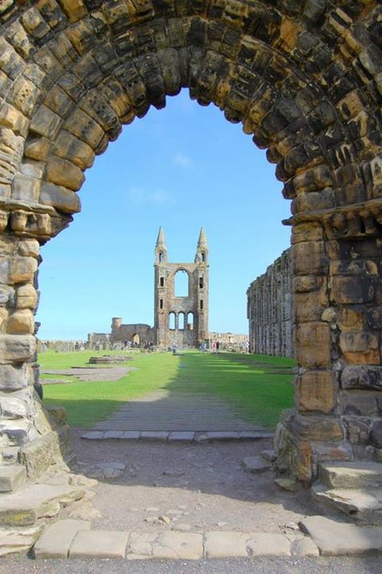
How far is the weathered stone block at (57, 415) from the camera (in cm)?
556.2
